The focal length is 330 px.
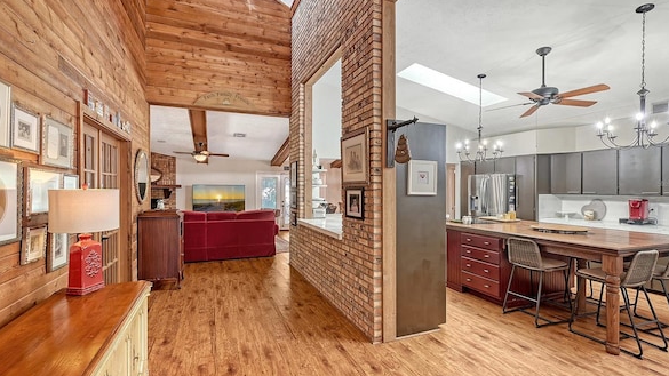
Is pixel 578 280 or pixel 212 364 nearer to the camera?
pixel 212 364

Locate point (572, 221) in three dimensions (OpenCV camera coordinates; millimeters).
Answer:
(4384, 609, 6116)

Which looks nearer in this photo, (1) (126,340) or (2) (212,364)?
(1) (126,340)

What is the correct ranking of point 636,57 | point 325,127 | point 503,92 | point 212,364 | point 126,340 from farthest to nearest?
point 325,127 → point 503,92 → point 636,57 → point 212,364 → point 126,340

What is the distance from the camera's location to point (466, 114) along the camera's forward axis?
7116 millimetres

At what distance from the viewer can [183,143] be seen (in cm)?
870

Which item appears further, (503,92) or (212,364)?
(503,92)

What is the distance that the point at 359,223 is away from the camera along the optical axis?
9.97 ft

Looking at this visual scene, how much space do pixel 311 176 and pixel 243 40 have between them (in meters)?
2.64

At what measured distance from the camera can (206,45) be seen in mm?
5257

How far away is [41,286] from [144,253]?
2.75 meters

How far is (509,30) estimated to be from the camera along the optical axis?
13.4 ft

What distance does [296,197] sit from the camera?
5.18 metres

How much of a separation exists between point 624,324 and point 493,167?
4602mm

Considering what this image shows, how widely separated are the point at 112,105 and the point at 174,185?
25.3 ft

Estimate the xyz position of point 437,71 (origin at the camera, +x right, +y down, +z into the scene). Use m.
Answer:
(1.82, -2.07, 5.78)

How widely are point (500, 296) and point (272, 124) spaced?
17.3ft

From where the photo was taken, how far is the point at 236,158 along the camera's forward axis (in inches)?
427

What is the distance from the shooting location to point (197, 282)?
462 cm

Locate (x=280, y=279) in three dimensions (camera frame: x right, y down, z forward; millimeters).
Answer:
(-794, 1342, 4796)

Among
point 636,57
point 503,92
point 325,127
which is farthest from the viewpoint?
point 325,127

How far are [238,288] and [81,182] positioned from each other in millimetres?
2501

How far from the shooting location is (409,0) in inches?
155
